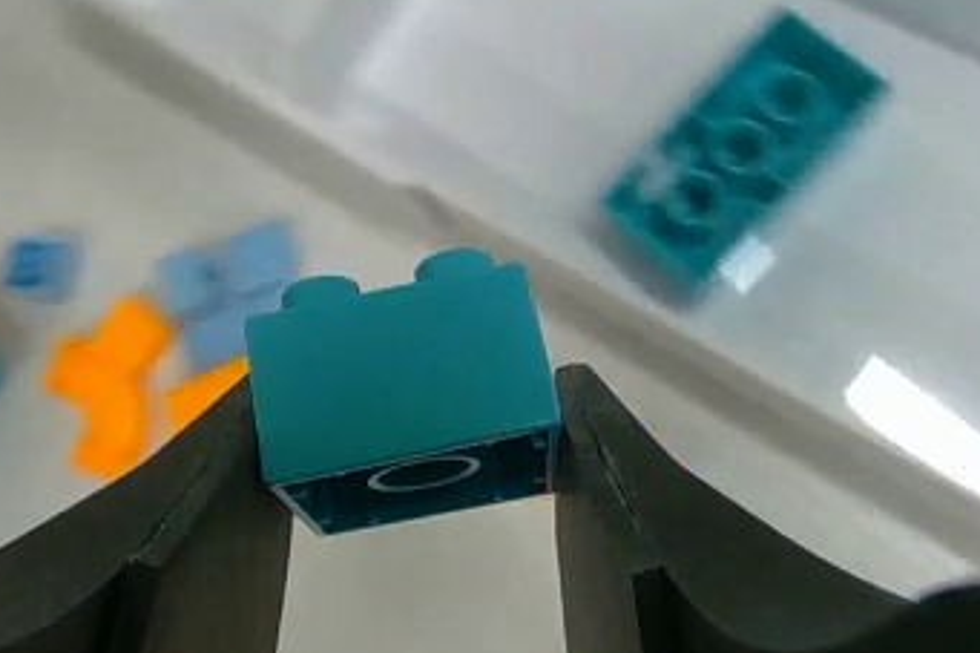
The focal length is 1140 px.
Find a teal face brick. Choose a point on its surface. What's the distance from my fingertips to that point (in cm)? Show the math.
Where the fingertips would meet: at (425, 391), depth ≈ 14.9 cm
Teal face brick: at (406, 401), depth ≈ 11.9 cm
Ahead = object depth − fingertip depth = 11.9 − 14.9 = -3.0 cm
Right of the fingertips ≈ -0.1 cm
Down from the fingertips ≈ -0.3 cm
Total distance = √(ahead² + right² + down²) = √((-3.0)² + (-0.1)² + (-0.3)²) = 3.0 cm
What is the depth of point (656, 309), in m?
0.25
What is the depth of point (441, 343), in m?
0.12
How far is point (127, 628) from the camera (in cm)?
7.4
